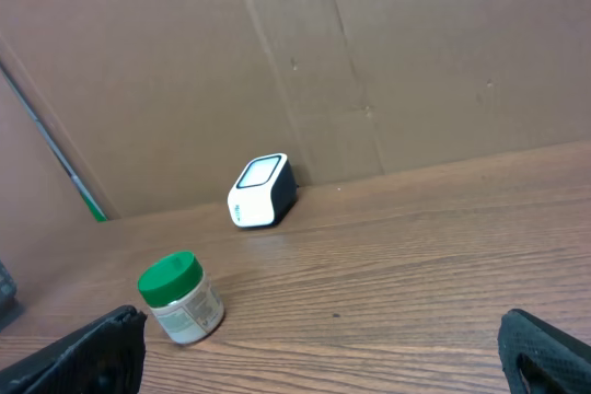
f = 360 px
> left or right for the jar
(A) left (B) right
A
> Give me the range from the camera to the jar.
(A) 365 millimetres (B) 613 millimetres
A
